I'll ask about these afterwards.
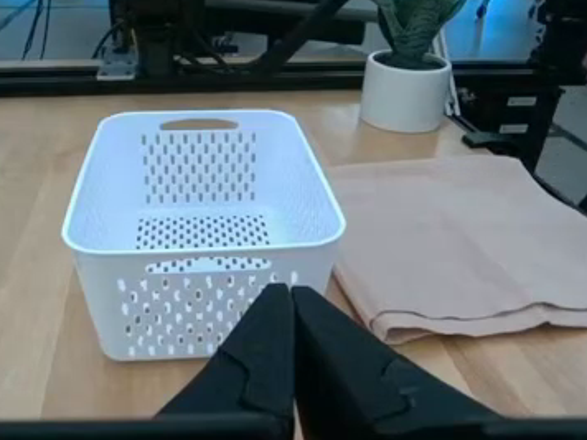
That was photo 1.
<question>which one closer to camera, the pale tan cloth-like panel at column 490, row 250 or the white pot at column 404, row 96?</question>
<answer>pale tan cloth-like panel</answer>
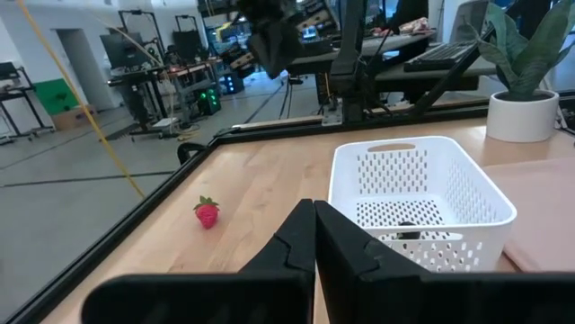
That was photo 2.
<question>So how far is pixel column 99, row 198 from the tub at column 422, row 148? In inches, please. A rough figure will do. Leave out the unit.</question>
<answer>108</answer>
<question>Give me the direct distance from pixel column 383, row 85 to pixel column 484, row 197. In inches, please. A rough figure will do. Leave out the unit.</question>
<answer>29</answer>
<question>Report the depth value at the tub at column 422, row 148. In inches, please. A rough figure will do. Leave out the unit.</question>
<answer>15</answer>
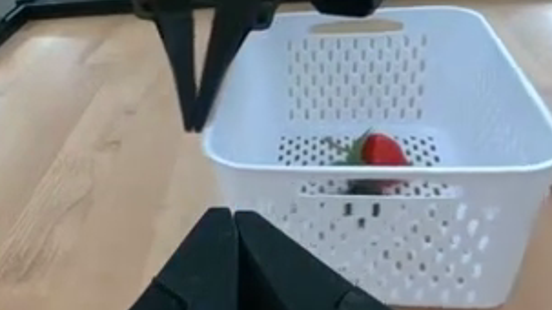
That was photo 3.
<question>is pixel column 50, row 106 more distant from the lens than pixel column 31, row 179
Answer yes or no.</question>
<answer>yes</answer>
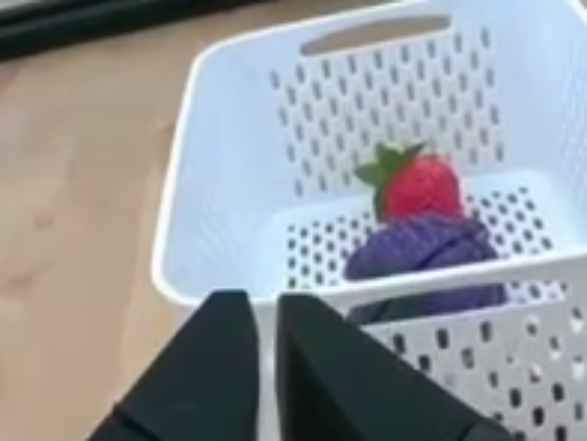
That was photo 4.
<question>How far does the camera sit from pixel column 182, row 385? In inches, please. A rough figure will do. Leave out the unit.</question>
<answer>3</answer>
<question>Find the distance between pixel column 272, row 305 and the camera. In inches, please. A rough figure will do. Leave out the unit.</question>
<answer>9</answer>
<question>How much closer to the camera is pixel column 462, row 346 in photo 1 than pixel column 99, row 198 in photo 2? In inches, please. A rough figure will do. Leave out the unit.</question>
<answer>83</answer>
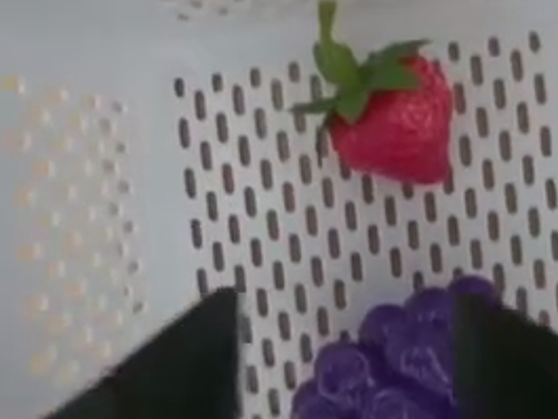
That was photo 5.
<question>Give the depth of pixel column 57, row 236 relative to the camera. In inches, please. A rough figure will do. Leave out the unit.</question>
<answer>5</answer>
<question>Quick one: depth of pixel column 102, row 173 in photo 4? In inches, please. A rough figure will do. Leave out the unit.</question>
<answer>20</answer>
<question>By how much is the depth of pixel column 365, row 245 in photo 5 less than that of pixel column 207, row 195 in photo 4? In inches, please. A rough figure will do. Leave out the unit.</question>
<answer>6</answer>
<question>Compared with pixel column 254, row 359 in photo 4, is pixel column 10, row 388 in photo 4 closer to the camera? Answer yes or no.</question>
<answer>no</answer>
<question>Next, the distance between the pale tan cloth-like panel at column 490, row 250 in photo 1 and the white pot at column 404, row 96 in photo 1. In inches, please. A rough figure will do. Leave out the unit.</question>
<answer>10</answer>
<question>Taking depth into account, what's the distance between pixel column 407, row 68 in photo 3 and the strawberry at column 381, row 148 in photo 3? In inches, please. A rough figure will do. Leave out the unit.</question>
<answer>3</answer>
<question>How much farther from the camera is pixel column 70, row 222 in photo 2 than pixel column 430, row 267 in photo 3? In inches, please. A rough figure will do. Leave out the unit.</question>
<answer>73</answer>
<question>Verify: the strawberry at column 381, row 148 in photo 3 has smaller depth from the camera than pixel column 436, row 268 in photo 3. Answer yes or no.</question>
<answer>no</answer>
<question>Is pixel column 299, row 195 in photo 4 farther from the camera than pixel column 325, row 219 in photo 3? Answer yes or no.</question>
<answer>yes</answer>
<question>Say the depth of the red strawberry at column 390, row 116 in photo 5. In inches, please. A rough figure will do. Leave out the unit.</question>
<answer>6</answer>
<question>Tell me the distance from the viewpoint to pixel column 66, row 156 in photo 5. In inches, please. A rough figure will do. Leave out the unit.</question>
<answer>6</answer>
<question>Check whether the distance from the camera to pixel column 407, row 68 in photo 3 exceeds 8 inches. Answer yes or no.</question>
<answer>yes</answer>
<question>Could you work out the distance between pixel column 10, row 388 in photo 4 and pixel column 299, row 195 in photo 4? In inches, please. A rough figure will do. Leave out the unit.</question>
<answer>6</answer>
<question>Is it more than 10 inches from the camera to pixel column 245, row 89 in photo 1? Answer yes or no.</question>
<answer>yes</answer>
